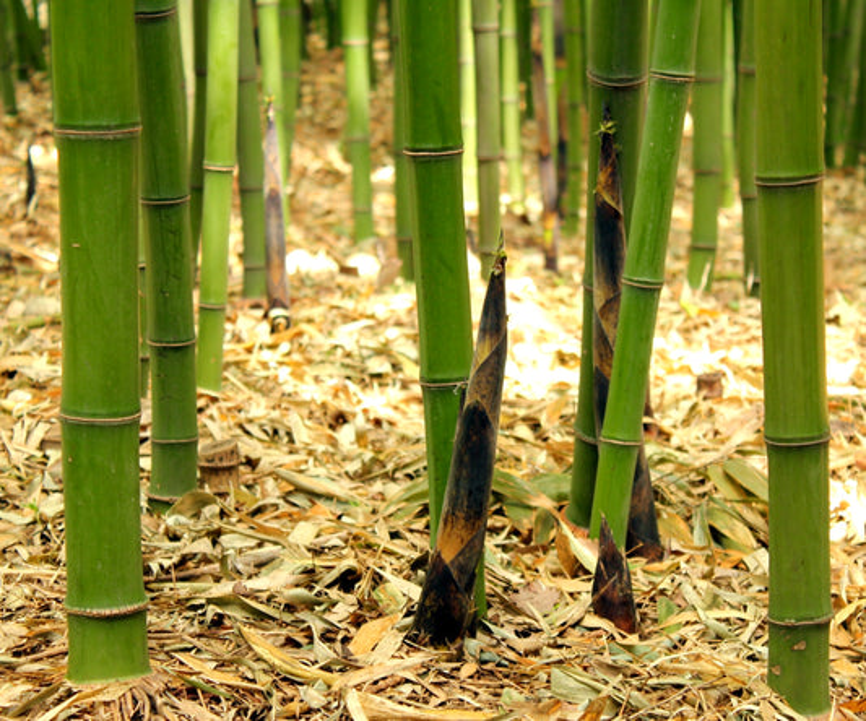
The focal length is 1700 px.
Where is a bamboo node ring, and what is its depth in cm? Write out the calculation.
Location: (108, 611)
Endpoints: (67, 613), (147, 609)
Apparent size = √((147 − 67)² + (613 − 609)²) = 80 px
Real size ≈ 8.4 cm
Distance from the camera = focal length × real size ÷ apparent size = 1700 × 8.4 ÷ 80 = 178.5 cm
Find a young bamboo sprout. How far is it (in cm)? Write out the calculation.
Location: (606, 333)
Endpoints: (606, 112), (639, 554)
Apparent size = √((639 − 606)² + (554 − 112)²) = 443 px
Real size ≈ 57.1 cm
Distance from the camera = focal length × real size ÷ apparent size = 1700 × 57.1 ÷ 443 = 219.1 cm
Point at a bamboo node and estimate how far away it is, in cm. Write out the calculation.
Location: (98, 132)
Endpoints: (54, 133), (140, 132)
Apparent size = √((140 − 54)² + (133 − 132)²) = 86 px
Real size ≈ 8.7 cm
Distance from the camera = focal length × real size ÷ apparent size = 1700 × 8.7 ÷ 86 = 172.0 cm
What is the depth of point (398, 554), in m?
2.26
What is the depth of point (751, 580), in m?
2.31
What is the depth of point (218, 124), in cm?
282.7
